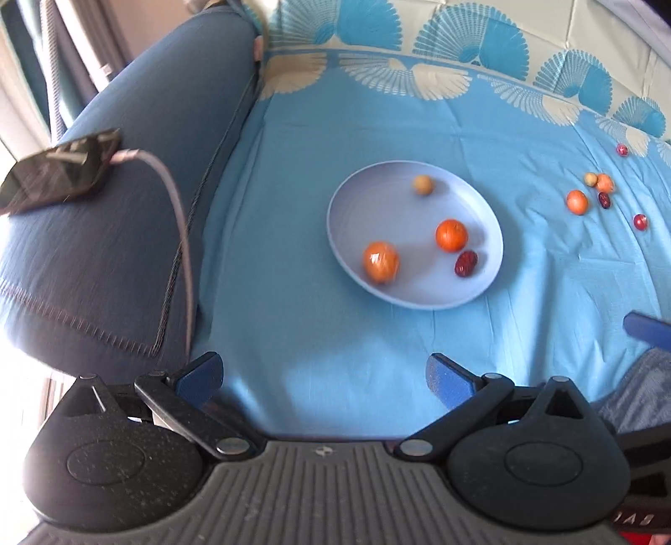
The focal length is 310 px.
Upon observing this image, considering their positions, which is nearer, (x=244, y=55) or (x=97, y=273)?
(x=97, y=273)

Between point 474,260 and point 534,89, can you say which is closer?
point 474,260

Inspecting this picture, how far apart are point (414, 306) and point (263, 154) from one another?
27.8 centimetres

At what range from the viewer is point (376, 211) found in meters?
0.344

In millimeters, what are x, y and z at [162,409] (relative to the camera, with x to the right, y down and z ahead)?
(-45, 35, 71)

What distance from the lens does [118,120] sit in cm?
23.1

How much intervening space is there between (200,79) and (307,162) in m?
0.190

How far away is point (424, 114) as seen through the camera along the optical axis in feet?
1.461

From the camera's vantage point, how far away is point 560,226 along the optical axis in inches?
13.28

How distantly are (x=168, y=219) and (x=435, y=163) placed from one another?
1.126ft

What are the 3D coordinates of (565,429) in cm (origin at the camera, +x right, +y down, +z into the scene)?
(6.0, 3.7, 5.4)

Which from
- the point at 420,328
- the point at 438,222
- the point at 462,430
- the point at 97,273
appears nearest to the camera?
the point at 462,430

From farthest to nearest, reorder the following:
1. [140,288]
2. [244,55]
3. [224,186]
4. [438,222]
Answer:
[244,55] → [224,186] → [438,222] → [140,288]

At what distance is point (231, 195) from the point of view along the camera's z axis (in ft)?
1.182

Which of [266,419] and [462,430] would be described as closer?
[462,430]

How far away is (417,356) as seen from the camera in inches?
10.92

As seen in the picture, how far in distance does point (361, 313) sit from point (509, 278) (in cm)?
17.5

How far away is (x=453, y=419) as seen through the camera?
0.229 feet

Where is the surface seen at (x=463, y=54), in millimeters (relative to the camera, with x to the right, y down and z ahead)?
(283, -468, 476)

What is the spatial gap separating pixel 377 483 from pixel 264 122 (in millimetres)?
487

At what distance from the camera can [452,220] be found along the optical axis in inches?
12.35

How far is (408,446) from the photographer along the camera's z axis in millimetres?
60

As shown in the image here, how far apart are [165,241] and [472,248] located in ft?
1.032
